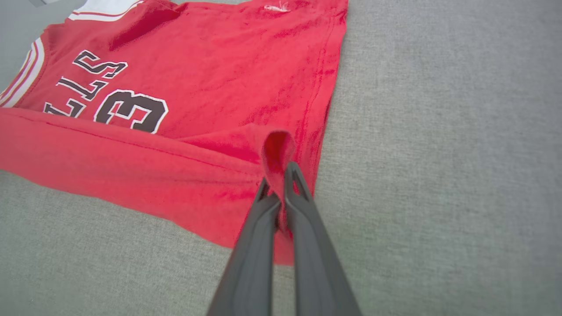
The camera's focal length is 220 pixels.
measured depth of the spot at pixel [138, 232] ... 16 centimetres
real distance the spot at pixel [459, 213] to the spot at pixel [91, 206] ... 28 centimetres
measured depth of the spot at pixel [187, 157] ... 15 centimetres
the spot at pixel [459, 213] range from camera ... 13 centimetres
